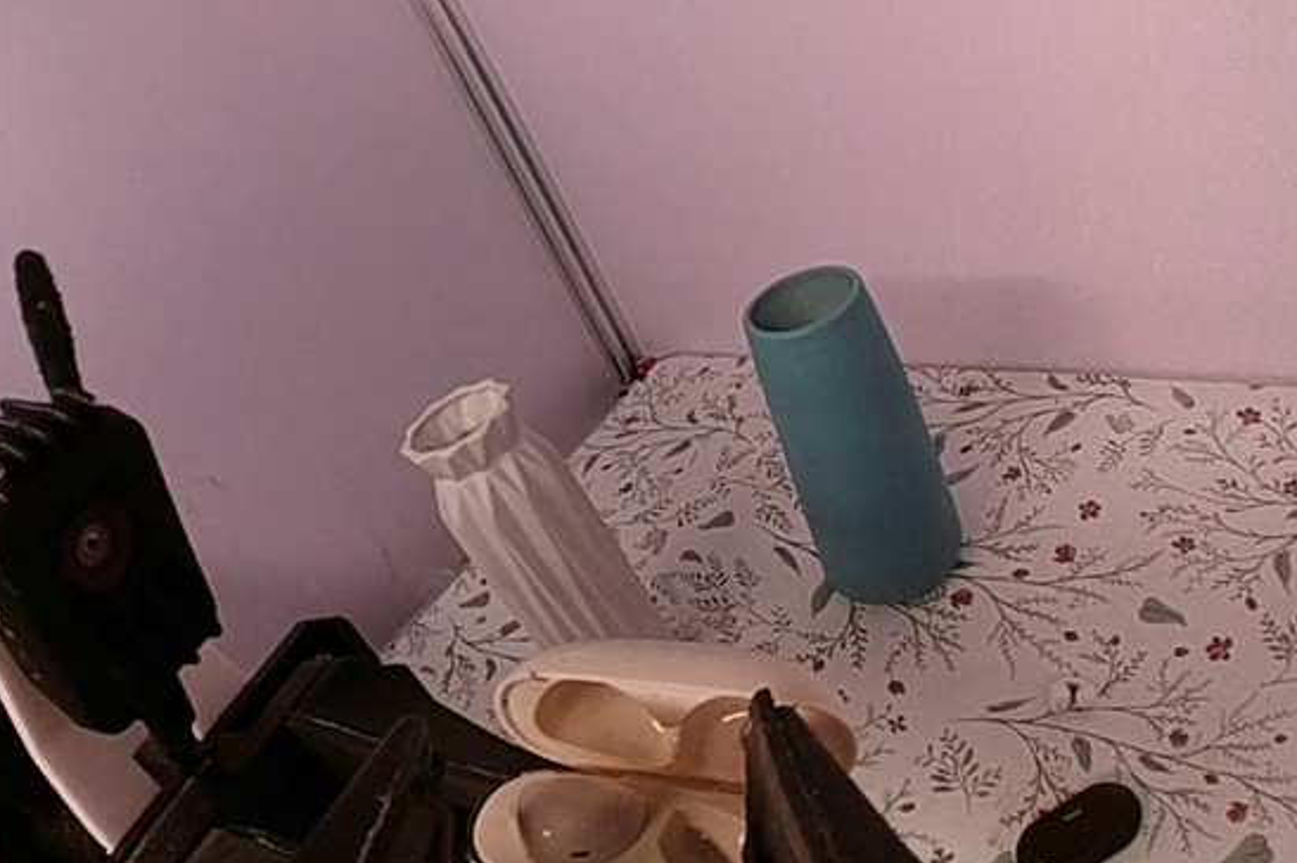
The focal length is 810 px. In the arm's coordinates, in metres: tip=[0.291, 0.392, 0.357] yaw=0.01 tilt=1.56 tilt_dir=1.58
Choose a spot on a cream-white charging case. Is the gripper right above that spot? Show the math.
Cream-white charging case: at (641, 717)
Going straight down, the gripper lands at: (642, 799)
Gap right in the image ≈ 0.003 m
Gap up in the image ≈ 0.009 m
Image right, in the arm's axes = (cos(yaw), sin(yaw)) = (cos(0.01), sin(0.01)) = (1.000, 0.010)
Image up, in the arm's axes = (-sin(yaw), cos(yaw)) = (-0.010, 1.000)
Move = gap right × image right + gap up × image up = 0.003 × (1.000, 0.010) + 0.009 × (-0.010, 1.000) = (0.003, 0.009) m
New position = tip + move = (0.291, 0.392) + (0.003, 0.009) = (0.294, 0.401) m
Length of the move = √(0.003² + 0.009²) = 0.009 m
Lined up (within 0.02 m)? 0.009 < 0.02, so yes
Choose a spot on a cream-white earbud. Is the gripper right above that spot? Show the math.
Cream-white earbud: at (577, 823)
Going straight down, the gripper lands at: (642, 799)
Gap right in the image ≈ -0.008 m
Gap up in the image ≈ -0.004 m
Image right, in the arm's axes = (cos(yaw), sin(yaw)) = (cos(0.01), sin(0.01)) = (1.000, 0.010)
Image up, in the arm's axes = (-sin(yaw), cos(yaw)) = (-0.010, 1.000)
Move = gap right × image right + gap up × image up = -0.008 × (1.000, 0.010) + (-0.004) × (-0.010, 1.000) = (-0.008, -0.004) m
New position = tip + move = (0.291, 0.392) + (-0.008, -0.004) = (0.283, 0.388) m
Length of the move = √((-0.008)² + (-0.004)²) = 0.009 m
Lined up (within 0.02 m)? 0.009 < 0.02, so yes
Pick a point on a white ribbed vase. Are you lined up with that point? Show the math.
White ribbed vase: at (515, 506)
Going straight down, the gripper lands at: (642, 799)
Gap right in the image ≈ -0.117 m
Gap up in the image ≈ 0.292 m
Image right, in the arm's axes = (cos(yaw), sin(yaw)) = (cos(0.01), sin(0.01)) = (1.000, 0.010)
Image up, in the arm's axes = (-sin(yaw), cos(yaw)) = (-0.010, 1.000)
Move = gap right × image right + gap up × image up = -0.117 × (1.000, 0.010) + 0.292 × (-0.010, 1.000) = (-0.120, 0.291) m
New position = tip + move = (0.291, 0.392) + (-0.120, 0.291) = (0.171, 0.683) m
Length of the move = √((-0.120)² + 0.291²) = 0.315 m
Lined up (within 0.02 m)? 0.315 ≥ 0.02, so no
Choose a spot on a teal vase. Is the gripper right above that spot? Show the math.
Teal vase: at (847, 416)
Going straight down, the gripper lands at: (642, 799)
Gap right in the image ≈ 0.067 m
Gap up in the image ≈ 0.298 m
Image right, in the arm's axes = (cos(yaw), sin(yaw)) = (cos(0.01), sin(0.01)) = (1.000, 0.010)
Image up, in the arm's axes = (-sin(yaw), cos(yaw)) = (-0.010, 1.000)
Move = gap right × image right + gap up × image up = 0.067 × (1.000, 0.010) + 0.298 × (-0.010, 1.000) = (0.064, 0.299) m
New position = tip + move = (0.291, 0.392) + (0.064, 0.299) = (0.355, 0.691) m
Length of the move = √(0.064² + 0.299²) = 0.306 m
Lined up (within 0.02 m)? 0.306 ≥ 0.02, so no
